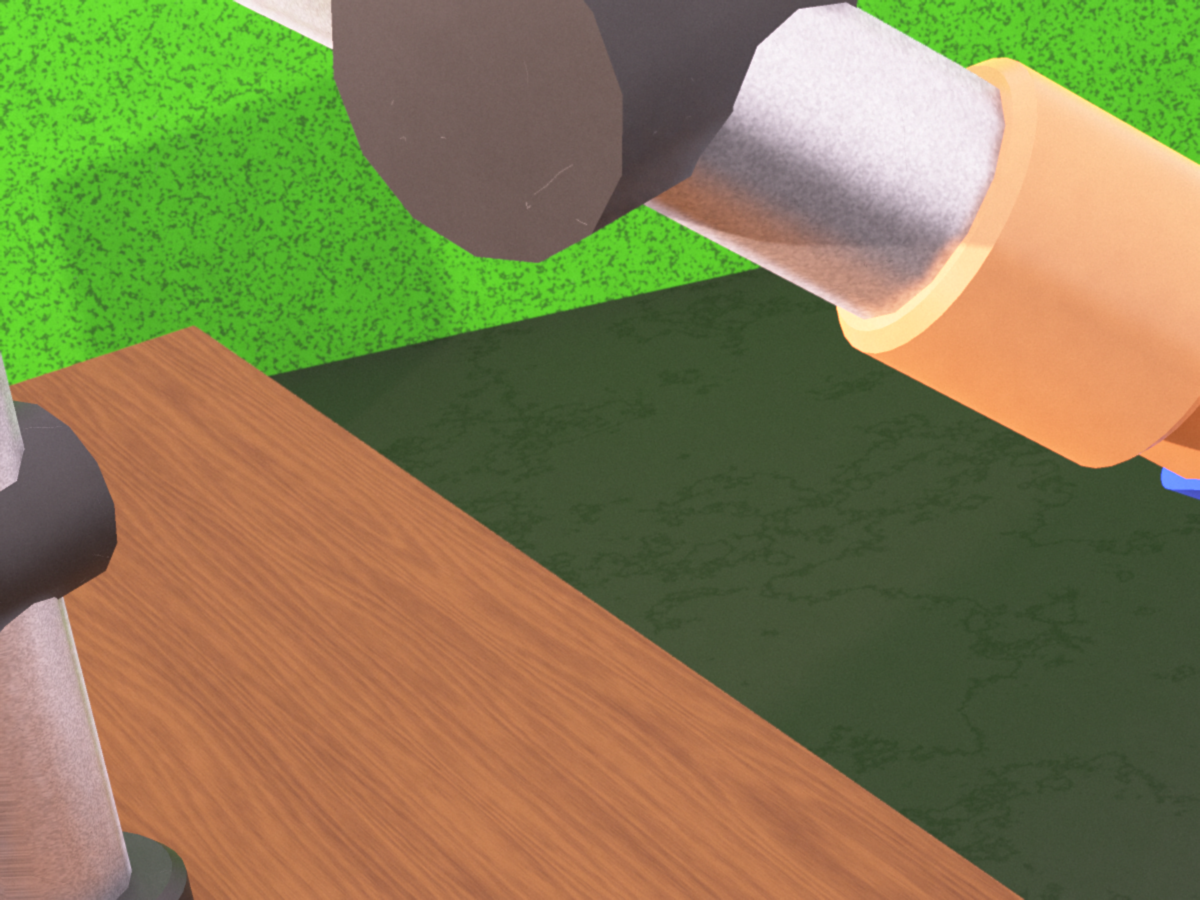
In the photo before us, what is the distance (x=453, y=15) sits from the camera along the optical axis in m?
0.555

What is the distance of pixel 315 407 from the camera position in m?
3.715

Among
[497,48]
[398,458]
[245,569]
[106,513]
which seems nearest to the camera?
[497,48]

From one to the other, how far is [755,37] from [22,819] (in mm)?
557

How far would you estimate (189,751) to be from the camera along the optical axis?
124.0 centimetres

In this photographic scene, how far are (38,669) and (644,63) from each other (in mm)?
541

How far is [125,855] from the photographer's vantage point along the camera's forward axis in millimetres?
1085

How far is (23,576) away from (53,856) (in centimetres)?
9.7

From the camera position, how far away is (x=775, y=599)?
308.4 centimetres

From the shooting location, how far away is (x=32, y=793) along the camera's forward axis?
3.434 feet

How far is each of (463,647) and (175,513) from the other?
21.8 cm

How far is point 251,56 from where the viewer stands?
369.4 centimetres

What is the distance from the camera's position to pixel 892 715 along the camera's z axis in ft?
9.326

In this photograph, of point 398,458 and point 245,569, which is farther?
point 398,458

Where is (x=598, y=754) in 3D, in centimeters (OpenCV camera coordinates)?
(-0.1, 10.7, 118.6)

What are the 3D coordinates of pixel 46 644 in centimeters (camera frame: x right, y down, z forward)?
(-17.1, 6.0, 103.7)

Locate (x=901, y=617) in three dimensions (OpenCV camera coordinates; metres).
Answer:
(0.270, 0.150, 3.008)

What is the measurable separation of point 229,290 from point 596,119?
3270 millimetres

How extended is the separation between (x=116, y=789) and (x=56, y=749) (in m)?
0.178

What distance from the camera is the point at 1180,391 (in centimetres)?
60.1

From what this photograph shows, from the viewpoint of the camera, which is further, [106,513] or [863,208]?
[106,513]

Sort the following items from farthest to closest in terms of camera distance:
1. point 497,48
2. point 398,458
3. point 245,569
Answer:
1. point 398,458
2. point 245,569
3. point 497,48

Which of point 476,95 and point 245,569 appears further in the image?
point 245,569
